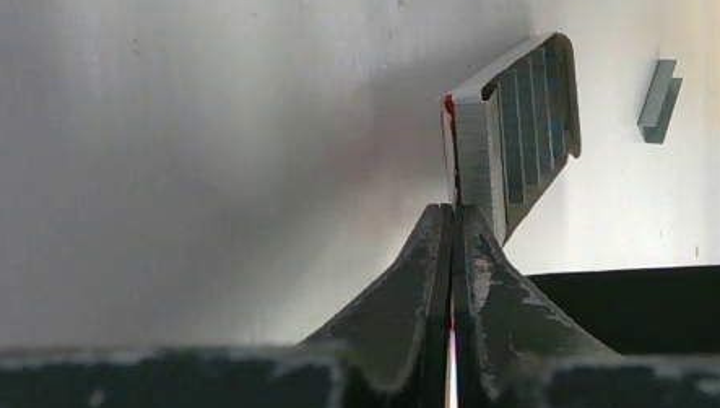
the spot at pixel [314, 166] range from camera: 14.5 cm
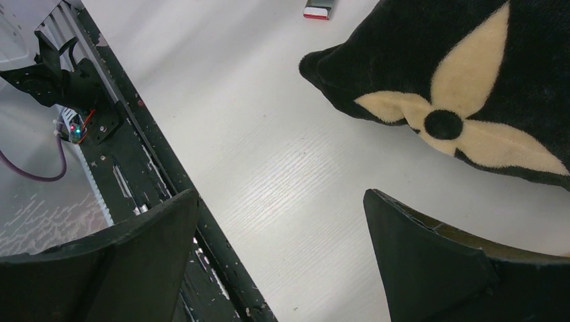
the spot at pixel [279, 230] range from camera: 38.4 cm
